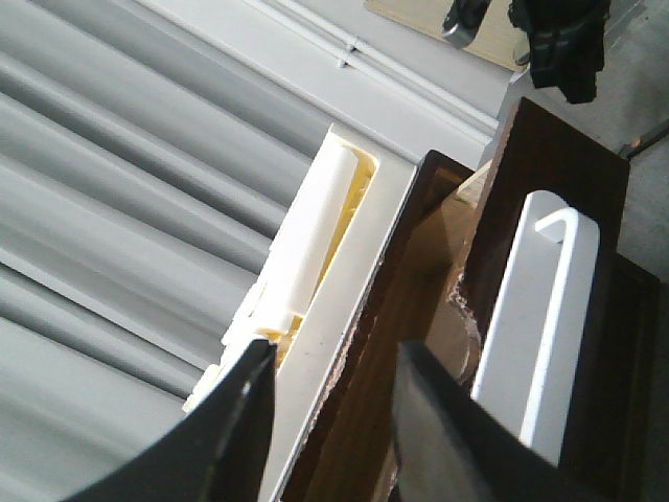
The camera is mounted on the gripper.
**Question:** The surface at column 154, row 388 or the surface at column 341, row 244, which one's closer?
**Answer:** the surface at column 341, row 244

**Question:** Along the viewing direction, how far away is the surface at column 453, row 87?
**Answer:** 53.0 inches

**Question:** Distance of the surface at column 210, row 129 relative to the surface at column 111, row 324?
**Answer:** 17.9 inches

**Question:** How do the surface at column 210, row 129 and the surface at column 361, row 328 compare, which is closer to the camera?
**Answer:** the surface at column 361, row 328

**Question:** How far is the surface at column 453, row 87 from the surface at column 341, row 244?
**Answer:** 44.2 inches

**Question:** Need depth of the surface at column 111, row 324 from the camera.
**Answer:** 30.2 inches

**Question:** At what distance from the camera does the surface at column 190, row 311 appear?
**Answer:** 33.3 inches

